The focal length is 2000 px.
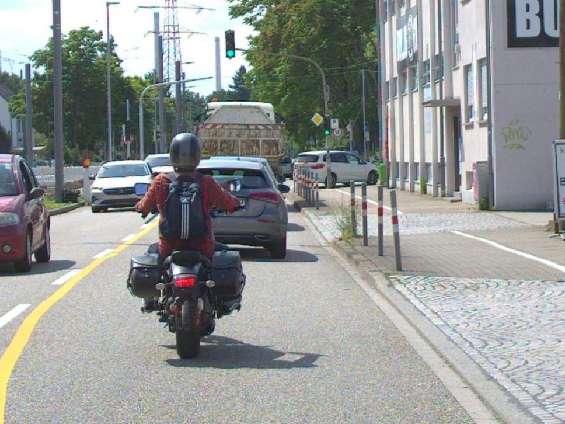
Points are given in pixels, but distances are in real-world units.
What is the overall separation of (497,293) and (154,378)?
25.4 feet

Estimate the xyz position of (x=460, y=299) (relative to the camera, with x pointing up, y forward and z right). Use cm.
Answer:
(-86, 1979, 176)

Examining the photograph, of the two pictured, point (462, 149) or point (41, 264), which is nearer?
point (41, 264)

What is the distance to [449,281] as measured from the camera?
2219 centimetres

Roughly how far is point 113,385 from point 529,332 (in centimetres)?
463

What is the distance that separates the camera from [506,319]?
17.6m

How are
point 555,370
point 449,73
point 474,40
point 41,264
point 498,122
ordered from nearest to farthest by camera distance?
point 555,370
point 41,264
point 498,122
point 474,40
point 449,73

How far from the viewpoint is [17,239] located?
25.1m

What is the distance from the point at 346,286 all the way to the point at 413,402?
1047 cm

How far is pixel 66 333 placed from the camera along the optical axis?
16.5 m

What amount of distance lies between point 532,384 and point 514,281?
904 centimetres

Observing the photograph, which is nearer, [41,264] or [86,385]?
[86,385]

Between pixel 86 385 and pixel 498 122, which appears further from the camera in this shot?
pixel 498 122

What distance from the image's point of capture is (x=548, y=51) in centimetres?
4593

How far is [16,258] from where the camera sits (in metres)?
25.2

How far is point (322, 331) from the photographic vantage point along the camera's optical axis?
16.9 m

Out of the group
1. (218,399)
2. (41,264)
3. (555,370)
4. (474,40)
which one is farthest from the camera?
(474,40)

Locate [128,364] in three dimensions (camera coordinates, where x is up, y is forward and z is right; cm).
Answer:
(-107, 1419, -109)

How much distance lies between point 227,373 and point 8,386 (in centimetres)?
167

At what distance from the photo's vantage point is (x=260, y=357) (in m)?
14.8

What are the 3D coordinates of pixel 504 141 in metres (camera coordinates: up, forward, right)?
(1.67, 47.77, 5.30)

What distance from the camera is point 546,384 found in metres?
12.9

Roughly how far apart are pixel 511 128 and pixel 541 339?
30.6m
